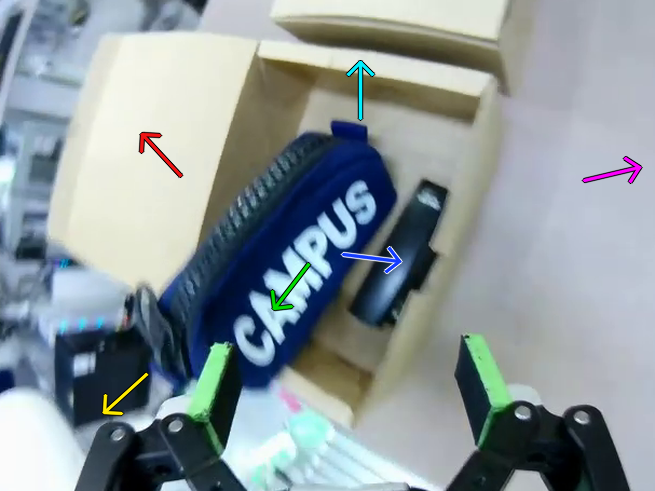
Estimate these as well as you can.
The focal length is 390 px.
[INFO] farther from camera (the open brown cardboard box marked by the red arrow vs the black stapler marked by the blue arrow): The open brown cardboard box
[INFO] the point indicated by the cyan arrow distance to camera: 24 centimeters
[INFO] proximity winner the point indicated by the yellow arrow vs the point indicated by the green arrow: The point indicated by the green arrow
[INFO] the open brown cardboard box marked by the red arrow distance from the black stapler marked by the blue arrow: 24 centimeters
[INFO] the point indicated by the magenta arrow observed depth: 22 centimeters
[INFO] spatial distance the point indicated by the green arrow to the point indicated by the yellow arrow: 188 centimeters
